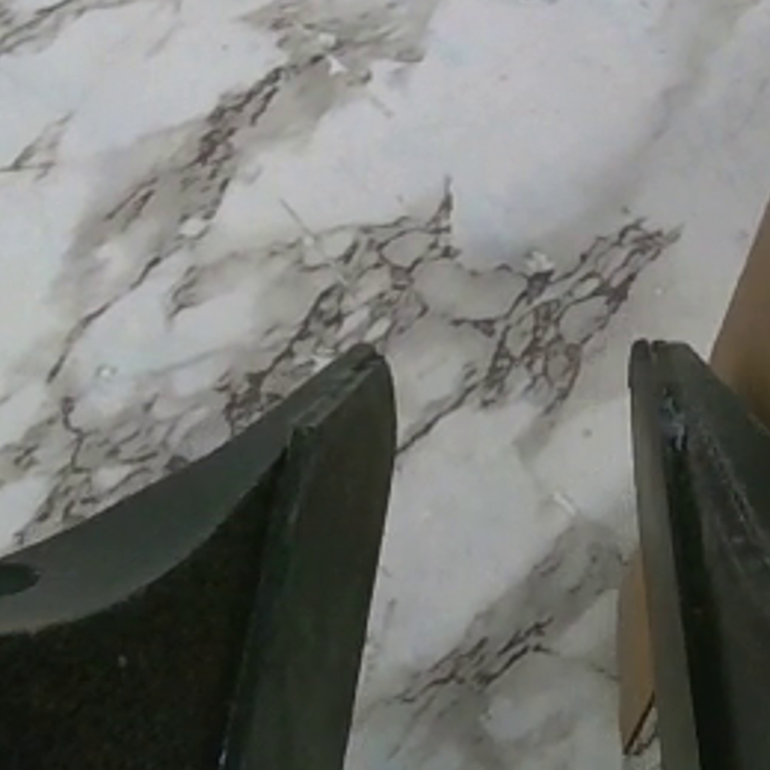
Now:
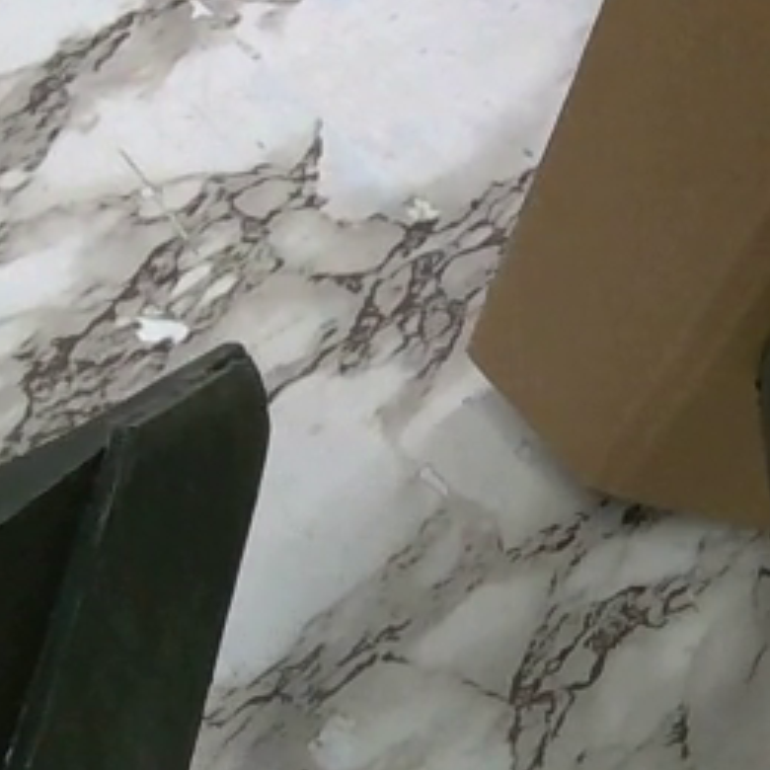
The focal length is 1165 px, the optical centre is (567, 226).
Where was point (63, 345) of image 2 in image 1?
[254, 379]
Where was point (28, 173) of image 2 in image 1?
[206, 221]
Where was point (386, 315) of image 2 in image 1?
[516, 357]
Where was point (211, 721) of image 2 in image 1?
[403, 699]
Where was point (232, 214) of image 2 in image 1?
[382, 263]
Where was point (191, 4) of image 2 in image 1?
[328, 61]
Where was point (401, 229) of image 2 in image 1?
[523, 279]
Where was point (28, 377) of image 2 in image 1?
[228, 407]
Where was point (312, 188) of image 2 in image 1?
[446, 239]
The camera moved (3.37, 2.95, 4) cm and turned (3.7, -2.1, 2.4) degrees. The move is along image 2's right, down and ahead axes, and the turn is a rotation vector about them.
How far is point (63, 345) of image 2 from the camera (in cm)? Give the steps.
In image 1: (254, 379)
Lens distortion: small
Without the rotation = (254, 379) rotated by (-3.7, 2.1, -2.4) degrees = (304, 467)
Shift in x = 304 - 63 = 241 px
Pixels from centre = 304 - 567 = -263 px
Depth = (focal length × move right - pixels from centre × move ahead) / shift = (1165 × 3.37 - (-263) × 4) / 241 = (3926.05 - (-1052)) / 241 = 4978.05 / 241 = 20.7 cm
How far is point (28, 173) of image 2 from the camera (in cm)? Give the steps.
In image 1: (206, 221)
Lens distortion: small
Without the rotation = (206, 221) rotated by (-3.7, 2.1, -2.4) degrees = (253, 310)
Shift in x = 253 - 28 = 225 px
Pixels from centre = 253 - 567 = -314 px
Depth = (focal length × move right - pixels from centre × move ahead) / shift = (1165 × 3.37 - (-314) × 4) / 225 = (3926.05 - (-1256)) / 225 = 5182.05 / 225 = 23.0 cm
